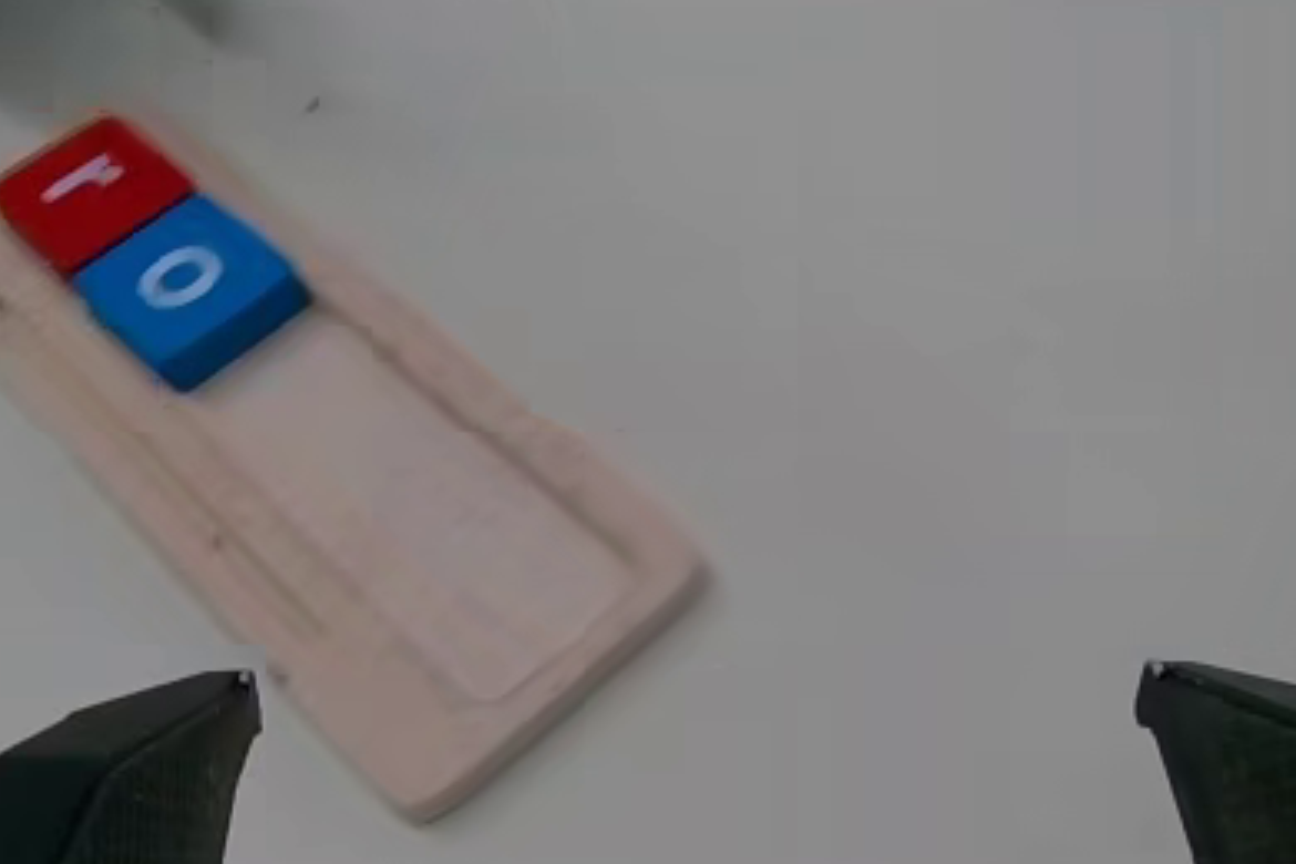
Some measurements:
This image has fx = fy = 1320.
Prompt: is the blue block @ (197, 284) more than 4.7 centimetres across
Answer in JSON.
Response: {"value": false}

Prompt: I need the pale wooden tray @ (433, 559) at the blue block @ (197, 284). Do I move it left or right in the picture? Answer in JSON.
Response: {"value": "left"}

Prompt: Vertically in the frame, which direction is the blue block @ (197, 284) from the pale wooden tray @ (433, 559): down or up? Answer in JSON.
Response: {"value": "up"}

